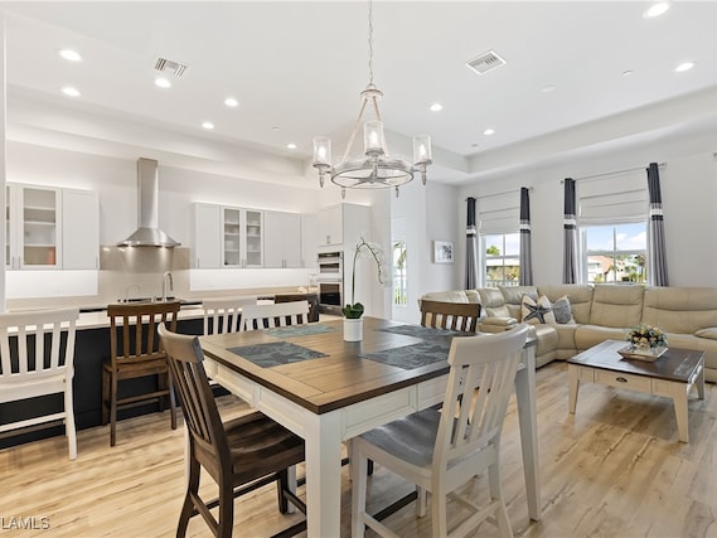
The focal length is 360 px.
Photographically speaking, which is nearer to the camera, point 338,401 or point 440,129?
point 338,401

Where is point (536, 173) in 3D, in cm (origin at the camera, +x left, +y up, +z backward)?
(-302, 163, -614)

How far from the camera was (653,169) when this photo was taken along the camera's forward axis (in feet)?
16.1

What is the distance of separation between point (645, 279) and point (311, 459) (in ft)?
19.5

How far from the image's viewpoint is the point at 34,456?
2.52m

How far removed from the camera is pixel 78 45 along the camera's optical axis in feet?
9.65

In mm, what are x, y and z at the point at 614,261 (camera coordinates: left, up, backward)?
(-3929, 115, -5516)

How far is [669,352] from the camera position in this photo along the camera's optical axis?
338 cm

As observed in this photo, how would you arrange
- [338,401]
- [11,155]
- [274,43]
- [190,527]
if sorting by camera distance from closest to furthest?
1. [338,401]
2. [190,527]
3. [274,43]
4. [11,155]

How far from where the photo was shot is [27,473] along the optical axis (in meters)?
2.31

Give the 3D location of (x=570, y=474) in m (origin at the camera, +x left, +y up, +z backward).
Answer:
(-1.29, -1.26, -2.20)

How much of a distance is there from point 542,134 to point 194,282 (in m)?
5.55

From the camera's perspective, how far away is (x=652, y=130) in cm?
438

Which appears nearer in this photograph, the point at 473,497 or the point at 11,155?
the point at 473,497

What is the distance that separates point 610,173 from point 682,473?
453 cm

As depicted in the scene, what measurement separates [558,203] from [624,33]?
330 centimetres

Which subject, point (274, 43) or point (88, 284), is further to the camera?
point (88, 284)

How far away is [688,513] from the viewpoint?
1816mm

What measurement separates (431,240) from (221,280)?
3702 mm

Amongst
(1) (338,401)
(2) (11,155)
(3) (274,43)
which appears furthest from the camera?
(2) (11,155)

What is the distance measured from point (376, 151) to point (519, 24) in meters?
1.72

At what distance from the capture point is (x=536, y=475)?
178 centimetres

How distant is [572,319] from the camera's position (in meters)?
5.17
